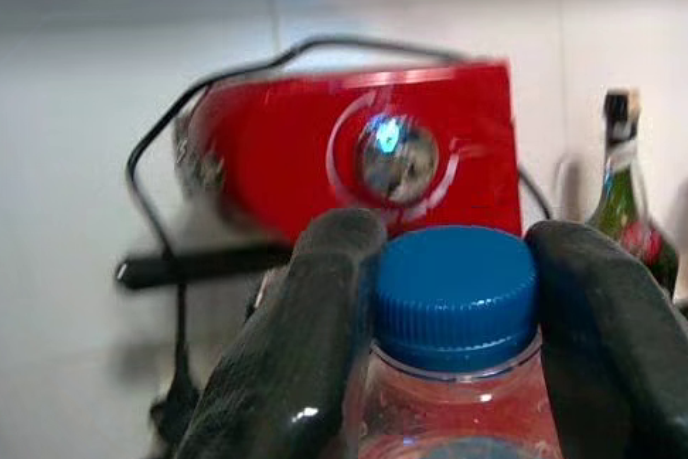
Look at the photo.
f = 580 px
**Please estimate how far the dark wine bottle at pixel <622, 214> lies from the blue cap at pixel <455, 306>. Use mm.**
478 millimetres.

**Determine the physical width of the blue cap. Use mm.**
23 millimetres.

**Can you tell how far the dark wine bottle is from the camera? Use mm.**
521 millimetres.

